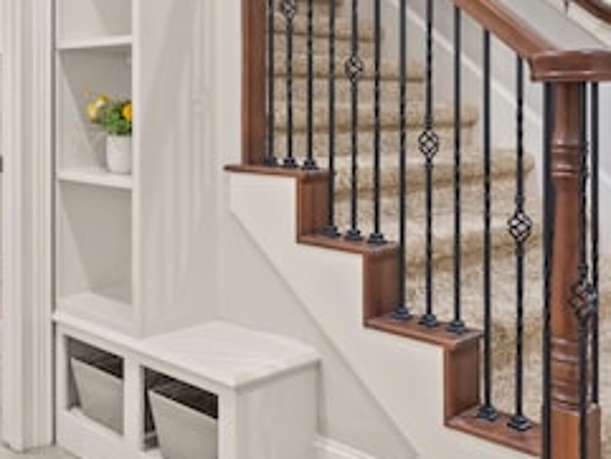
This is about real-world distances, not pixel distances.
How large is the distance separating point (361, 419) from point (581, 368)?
808 mm

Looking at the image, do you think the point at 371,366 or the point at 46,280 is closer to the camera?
the point at 371,366

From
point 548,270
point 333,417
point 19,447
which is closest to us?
point 548,270

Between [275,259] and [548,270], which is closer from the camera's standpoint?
[548,270]

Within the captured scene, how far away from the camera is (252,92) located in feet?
8.43

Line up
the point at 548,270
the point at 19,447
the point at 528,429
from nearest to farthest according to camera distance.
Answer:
the point at 548,270 < the point at 528,429 < the point at 19,447

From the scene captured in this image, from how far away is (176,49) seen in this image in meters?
2.51

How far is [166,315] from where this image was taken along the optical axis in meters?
2.57

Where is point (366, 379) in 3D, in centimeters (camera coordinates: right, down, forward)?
(15, 37, 227)

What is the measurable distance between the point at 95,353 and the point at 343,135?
1.20 m

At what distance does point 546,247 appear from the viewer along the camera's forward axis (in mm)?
1684

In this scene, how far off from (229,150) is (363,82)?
48.7 inches

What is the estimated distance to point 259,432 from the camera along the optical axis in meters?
2.29

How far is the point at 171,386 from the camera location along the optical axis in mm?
2580

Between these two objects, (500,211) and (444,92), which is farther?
(444,92)

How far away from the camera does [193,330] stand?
8.50 ft

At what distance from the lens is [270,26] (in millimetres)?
2509

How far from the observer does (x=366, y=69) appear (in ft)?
12.3

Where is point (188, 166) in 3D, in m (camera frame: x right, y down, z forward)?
(-0.35, -0.20, 2.58)

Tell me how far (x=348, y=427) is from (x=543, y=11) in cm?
201

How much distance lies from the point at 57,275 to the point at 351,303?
1079 millimetres

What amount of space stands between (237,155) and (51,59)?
708mm

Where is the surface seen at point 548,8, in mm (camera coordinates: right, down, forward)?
(1011, -919, 3476)
